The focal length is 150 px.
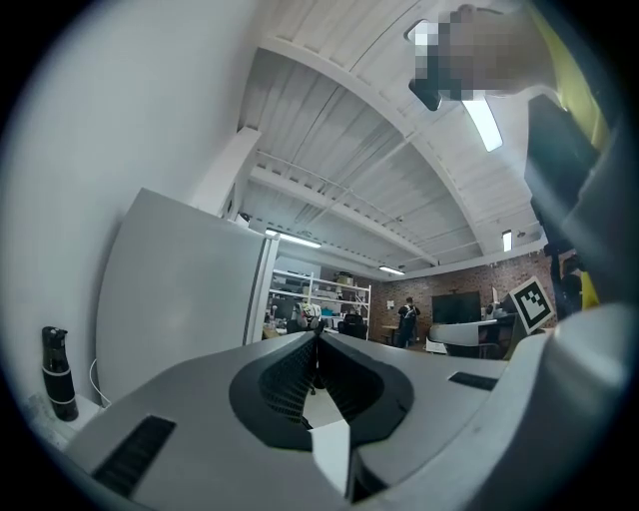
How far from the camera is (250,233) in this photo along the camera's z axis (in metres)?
0.526

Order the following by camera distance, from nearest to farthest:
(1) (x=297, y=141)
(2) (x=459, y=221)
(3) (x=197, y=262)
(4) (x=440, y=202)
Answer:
(3) (x=197, y=262), (1) (x=297, y=141), (4) (x=440, y=202), (2) (x=459, y=221)

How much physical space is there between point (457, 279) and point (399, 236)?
2.506 metres

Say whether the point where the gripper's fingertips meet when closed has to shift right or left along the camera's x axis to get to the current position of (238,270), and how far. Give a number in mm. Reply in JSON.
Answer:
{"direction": "left", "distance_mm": 288}

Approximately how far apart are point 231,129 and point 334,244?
3.453 m

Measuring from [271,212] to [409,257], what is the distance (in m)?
4.187

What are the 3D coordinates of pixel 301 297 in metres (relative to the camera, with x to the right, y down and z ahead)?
(-0.479, 1.044, 3.583)

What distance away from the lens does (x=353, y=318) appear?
8.108 ft

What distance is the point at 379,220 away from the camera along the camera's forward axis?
9.179 ft

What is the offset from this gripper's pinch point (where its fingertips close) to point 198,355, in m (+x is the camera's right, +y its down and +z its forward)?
(-0.382, 0.255, 0.225)

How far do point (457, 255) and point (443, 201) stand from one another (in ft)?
8.706

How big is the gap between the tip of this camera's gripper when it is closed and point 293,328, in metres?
1.945

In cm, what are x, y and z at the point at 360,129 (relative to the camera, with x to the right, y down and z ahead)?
(42.1, -132.4, 129.1)

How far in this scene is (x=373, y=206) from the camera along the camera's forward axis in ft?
7.946

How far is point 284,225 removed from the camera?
3.466 meters

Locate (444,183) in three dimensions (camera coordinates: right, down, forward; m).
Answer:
(1.512, -0.880, 1.438)

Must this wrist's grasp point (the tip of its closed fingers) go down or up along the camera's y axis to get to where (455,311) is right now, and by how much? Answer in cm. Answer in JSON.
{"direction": "down", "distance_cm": 139.1}

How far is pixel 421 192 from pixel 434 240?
70.50 inches

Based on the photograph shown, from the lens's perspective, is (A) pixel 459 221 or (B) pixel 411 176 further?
(A) pixel 459 221

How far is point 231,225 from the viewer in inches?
19.13

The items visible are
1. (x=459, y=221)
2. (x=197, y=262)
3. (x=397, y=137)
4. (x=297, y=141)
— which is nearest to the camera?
(x=197, y=262)

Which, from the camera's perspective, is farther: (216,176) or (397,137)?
(397,137)

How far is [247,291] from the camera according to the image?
47.9 cm

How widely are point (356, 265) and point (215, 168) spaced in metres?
4.582

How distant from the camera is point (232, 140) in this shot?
3.921ft

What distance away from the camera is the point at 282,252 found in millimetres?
4004

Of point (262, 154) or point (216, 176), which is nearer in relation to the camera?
point (216, 176)
